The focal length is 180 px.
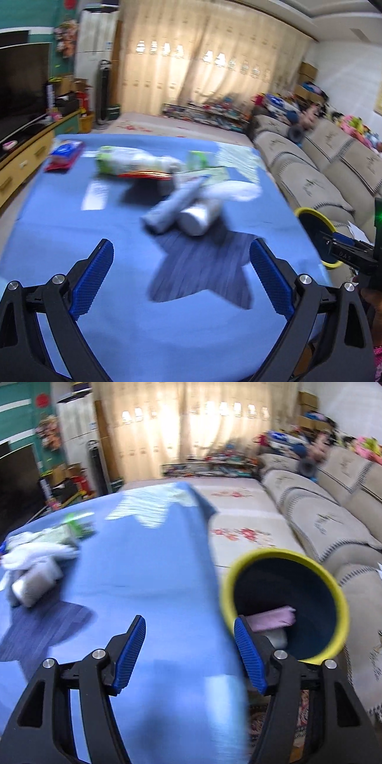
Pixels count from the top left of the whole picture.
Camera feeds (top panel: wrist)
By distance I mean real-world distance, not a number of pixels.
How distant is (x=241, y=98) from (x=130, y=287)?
118.13 inches

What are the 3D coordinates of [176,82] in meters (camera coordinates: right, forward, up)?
(-0.201, 2.442, 1.699)

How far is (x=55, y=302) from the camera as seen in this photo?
46 millimetres

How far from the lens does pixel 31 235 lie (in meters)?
0.203

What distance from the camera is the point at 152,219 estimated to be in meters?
0.276

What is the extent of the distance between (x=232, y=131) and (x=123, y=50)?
2103mm

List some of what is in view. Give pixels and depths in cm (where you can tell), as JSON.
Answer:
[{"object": "blue cloth", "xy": [70, 241], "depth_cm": 22.4}, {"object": "trash", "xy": [169, 188]}, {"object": "crumpled white tissue", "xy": [235, 191], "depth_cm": 25.6}, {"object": "green label", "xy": [199, 159], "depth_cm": 40.1}]

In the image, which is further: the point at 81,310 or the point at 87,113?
the point at 87,113

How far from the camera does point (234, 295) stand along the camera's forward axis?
22.6 cm

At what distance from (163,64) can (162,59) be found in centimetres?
7.9

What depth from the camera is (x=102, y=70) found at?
1.657 m

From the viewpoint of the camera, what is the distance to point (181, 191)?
289 millimetres

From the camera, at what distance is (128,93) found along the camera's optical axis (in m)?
2.434

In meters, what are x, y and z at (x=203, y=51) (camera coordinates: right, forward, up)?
(0.228, 2.107, 2.079)

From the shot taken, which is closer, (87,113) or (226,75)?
(87,113)

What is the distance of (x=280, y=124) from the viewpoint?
78.21 inches

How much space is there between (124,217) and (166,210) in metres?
0.077

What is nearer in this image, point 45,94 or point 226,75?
point 45,94
